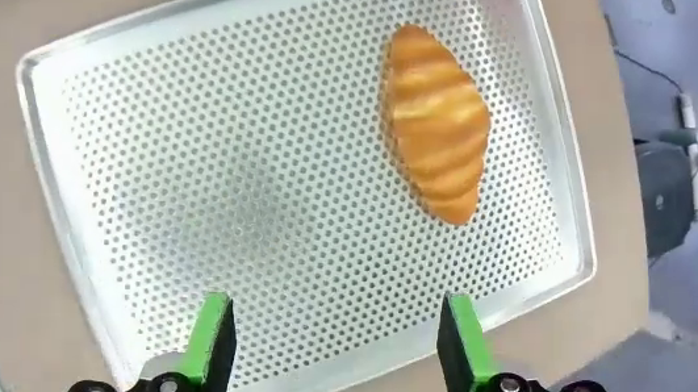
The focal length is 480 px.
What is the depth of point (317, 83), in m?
0.33
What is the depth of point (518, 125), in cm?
36.6
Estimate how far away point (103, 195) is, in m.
0.31
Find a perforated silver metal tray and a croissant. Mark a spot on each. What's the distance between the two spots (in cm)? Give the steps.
Perforated silver metal tray: at (210, 157), depth ≈ 32.0 cm
Croissant: at (435, 111), depth ≈ 30.4 cm
Gap across the image ≈ 15.4 cm
Depth gap = 32.0 − 30.4 = 1.6 cm
Distance = √(gap across the image² + depth gap²) = √(15.4² + 1.6²) = 15.5 cm
